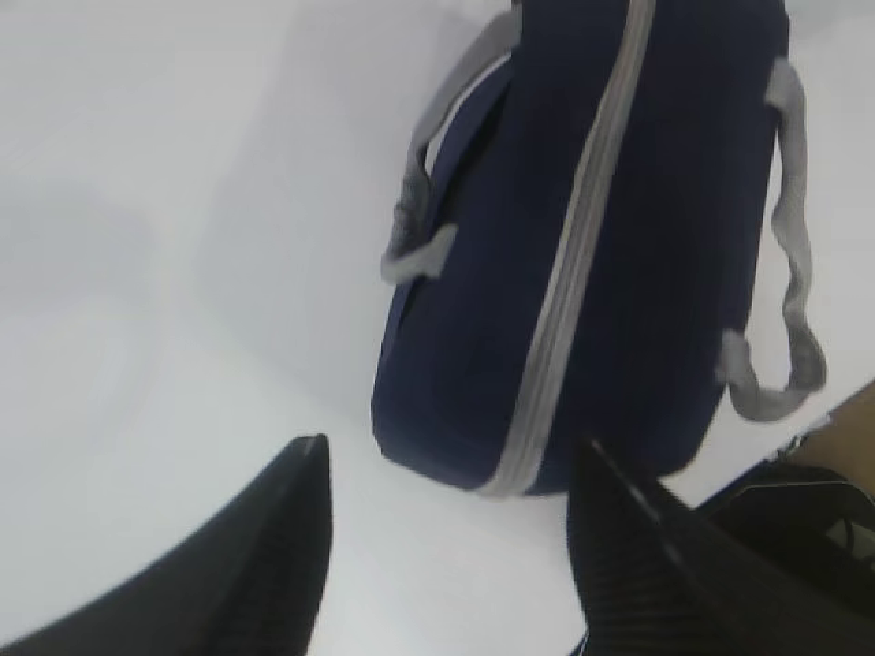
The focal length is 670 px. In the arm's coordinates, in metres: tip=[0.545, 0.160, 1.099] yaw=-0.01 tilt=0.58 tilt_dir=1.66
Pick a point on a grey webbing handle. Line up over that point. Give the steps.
Grey webbing handle: at (758, 403)
Going straight down, the gripper lands at: (472, 457)
Offset right in the image ≈ 0.125 m
Offset up in the image ≈ 0.026 m
Image right, in the arm's axes = (cos(yaw), sin(yaw)) = (cos(-0.01), sin(-0.01)) = (1.000, -0.010)
Image up, in the arm's axes = (-sin(yaw), cos(yaw)) = (0.010, 1.000)
Move = offset right · image right + offset up · image up = 0.125 · (1.000, -0.010) + 0.026 · (0.010, 1.000) = (0.125, 0.025) m
Goal = tip + move = (0.545, 0.160) + (0.125, 0.025) = (0.670, 0.185) m
Length of the move = √(0.125² + 0.025²) = 0.127 m
Lined up before moving (within 0.02 m)? 0.127 ≥ 0.02, so no
